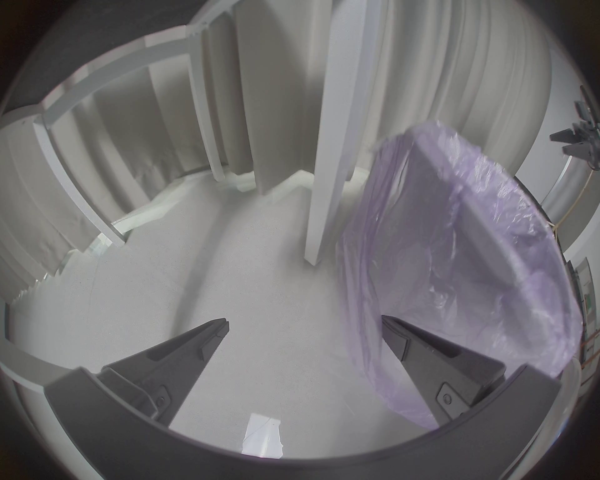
Kindly provide the distance between the spot at pixel (260,382) and the spot at pixel (234,236). Answer in cm.
26.9 cm
Estimate the distance between the camera and the spot at pixel (173,295). Answer in cm.
24.4 cm
How far does the camera sit from the spot at pixel (179,250), in cm?
30.0 cm
For this image, determine the depth of the spot at pixel (260,382). Answer in cm.
17.8 cm
Estimate the distance between the camera and the spot at pixel (234,236). Answer in cm.
32.8 cm
depth from camera for the spot at pixel (290,300)
Answer in cm.
25.4 cm
What distance is there between the spot at pixel (290,300) and the spot at pixel (360,184), in cm?
39.8 cm
